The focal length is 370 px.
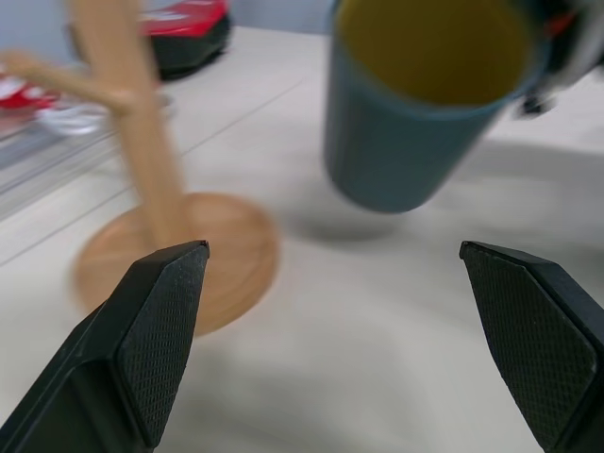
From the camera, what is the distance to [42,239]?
28.8 cm

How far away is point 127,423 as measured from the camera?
0.207ft

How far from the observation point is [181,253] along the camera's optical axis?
0.086 m

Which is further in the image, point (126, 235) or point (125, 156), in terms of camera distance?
point (126, 235)

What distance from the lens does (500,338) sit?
0.273 ft

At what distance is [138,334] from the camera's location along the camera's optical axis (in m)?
0.062

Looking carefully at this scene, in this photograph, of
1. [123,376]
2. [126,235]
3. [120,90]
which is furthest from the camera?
[126,235]

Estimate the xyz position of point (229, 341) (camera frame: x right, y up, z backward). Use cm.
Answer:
(-4.1, -6.4, -20.9)

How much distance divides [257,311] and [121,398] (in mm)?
167

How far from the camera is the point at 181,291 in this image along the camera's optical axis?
81mm

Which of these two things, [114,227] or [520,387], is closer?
[520,387]

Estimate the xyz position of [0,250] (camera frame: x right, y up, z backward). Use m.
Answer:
(-0.230, -0.017, -0.281)

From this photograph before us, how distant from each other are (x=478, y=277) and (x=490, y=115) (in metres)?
0.087

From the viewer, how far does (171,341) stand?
75mm

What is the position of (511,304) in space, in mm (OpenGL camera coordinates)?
(45, -17, -80)

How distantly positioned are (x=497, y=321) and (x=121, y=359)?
78mm

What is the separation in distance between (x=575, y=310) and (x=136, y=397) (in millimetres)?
77

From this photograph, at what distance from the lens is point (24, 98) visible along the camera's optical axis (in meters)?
0.405

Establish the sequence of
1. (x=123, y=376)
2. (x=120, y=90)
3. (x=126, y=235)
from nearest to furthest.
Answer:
(x=123, y=376), (x=120, y=90), (x=126, y=235)

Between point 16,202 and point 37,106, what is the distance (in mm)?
155

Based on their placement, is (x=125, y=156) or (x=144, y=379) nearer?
(x=144, y=379)

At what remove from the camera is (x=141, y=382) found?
63 millimetres
